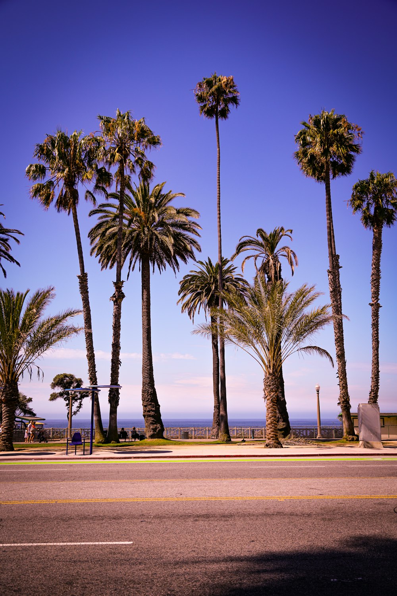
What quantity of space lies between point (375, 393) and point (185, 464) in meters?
17.7

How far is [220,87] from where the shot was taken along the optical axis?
115ft

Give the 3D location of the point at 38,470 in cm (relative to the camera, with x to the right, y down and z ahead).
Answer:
(-491, 528, 1423)

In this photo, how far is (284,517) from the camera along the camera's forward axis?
759 cm

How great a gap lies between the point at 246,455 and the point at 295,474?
6287 mm

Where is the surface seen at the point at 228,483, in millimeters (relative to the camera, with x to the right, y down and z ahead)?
(714, 4409, 11047)

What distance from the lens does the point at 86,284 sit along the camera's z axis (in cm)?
3058

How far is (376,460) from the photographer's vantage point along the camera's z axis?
16.1 metres

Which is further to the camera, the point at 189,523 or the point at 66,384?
the point at 66,384

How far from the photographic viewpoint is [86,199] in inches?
1312

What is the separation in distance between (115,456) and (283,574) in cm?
1450

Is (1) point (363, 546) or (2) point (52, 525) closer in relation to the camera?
(1) point (363, 546)

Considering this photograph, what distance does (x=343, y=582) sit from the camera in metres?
4.94

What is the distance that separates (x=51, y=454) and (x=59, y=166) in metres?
17.7

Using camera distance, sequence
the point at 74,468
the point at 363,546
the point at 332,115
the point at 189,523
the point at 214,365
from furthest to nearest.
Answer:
the point at 214,365, the point at 332,115, the point at 74,468, the point at 189,523, the point at 363,546

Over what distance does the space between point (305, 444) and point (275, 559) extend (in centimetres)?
2024

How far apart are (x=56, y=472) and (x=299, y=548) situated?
940 centimetres

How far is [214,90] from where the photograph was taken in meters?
35.2

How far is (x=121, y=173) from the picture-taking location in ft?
103

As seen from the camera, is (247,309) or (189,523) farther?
(247,309)

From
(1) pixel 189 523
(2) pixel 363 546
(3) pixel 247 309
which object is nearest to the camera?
(2) pixel 363 546

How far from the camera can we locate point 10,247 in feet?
117

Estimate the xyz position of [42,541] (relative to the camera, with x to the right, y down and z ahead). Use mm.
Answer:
(-2150, 3349, 6379)
